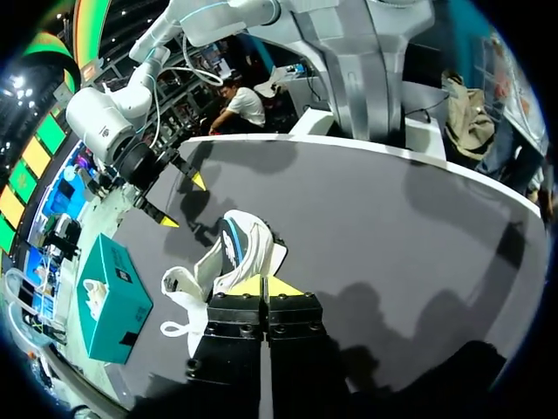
(1) Estimate depth: point (x=203, y=207).
Solution: About 50.6cm.
(2) How much distance separates the camera from point (x=315, y=175)?
Solution: About 42.0cm.
(3) Depth to point (x=379, y=260), please.
Solution: About 26.3cm.
